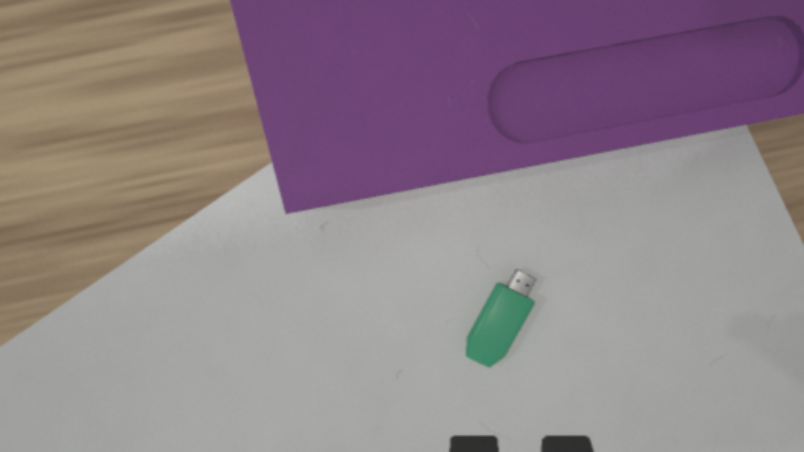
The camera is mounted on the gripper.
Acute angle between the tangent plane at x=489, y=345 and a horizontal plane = 2°
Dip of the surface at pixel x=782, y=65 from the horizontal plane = 0°
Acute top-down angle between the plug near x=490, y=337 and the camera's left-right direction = 63°
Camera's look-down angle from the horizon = 83°
